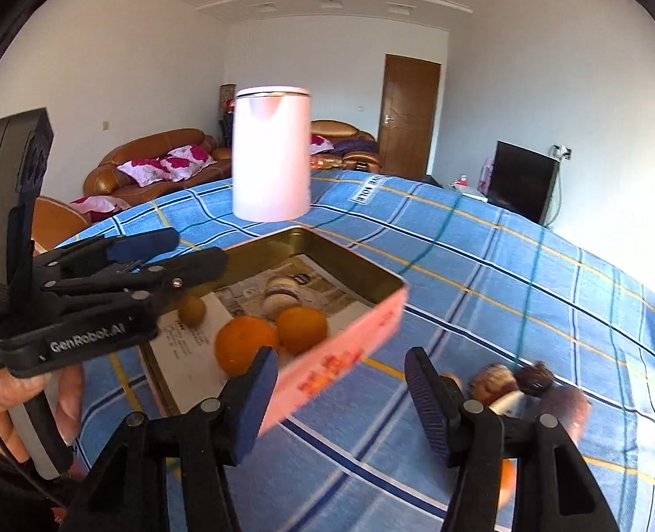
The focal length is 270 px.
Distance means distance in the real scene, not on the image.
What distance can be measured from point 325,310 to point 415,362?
15.3cm

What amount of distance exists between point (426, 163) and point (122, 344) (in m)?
4.681

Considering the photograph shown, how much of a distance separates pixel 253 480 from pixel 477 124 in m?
3.228

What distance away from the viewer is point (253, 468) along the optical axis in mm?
123

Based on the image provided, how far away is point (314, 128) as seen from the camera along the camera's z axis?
136.62 inches

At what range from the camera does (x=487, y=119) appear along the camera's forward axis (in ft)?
6.903

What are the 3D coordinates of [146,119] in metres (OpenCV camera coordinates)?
(-2.145, -1.748, 2.338)

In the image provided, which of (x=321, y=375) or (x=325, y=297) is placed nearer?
(x=321, y=375)

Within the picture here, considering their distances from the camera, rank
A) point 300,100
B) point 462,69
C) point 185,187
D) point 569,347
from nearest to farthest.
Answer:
point 569,347
point 300,100
point 185,187
point 462,69

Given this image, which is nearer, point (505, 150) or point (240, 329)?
point (240, 329)

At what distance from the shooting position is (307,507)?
0.103 metres

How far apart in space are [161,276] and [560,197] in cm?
183.6

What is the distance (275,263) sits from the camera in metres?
0.303

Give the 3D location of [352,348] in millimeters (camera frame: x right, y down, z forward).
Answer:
(17, 56, 178)

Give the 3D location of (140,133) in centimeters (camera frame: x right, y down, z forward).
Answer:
(-217.2, -156.7, 233.2)

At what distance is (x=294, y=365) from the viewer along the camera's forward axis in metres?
0.140

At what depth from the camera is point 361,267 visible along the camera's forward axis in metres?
0.249

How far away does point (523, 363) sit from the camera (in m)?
0.191

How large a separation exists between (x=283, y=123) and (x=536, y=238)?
41.9 centimetres

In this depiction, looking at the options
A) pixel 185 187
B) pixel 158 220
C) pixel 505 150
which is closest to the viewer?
pixel 158 220

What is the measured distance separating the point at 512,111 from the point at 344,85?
2.704m

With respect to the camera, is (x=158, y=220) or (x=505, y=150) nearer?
(x=158, y=220)

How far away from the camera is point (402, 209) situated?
428mm
